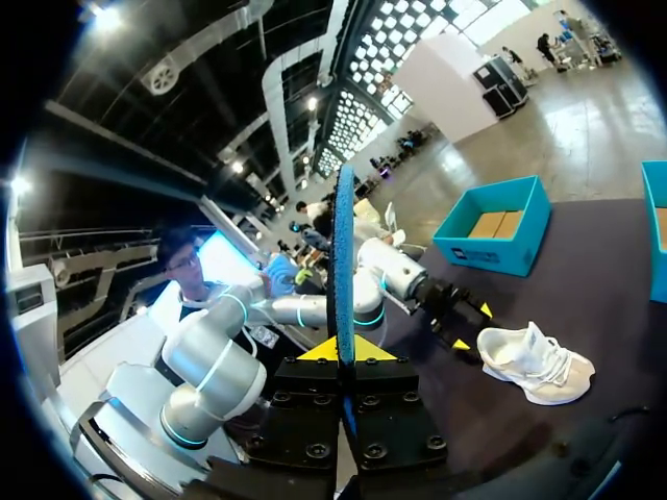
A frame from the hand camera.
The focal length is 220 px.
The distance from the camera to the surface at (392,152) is 6.91m.
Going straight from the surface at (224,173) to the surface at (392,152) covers 5.63m.
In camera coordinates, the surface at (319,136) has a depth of 7.28m.
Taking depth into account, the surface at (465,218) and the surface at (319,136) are 7.91m apart.
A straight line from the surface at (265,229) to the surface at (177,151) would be 4.12m long.
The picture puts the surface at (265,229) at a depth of 7.26m.
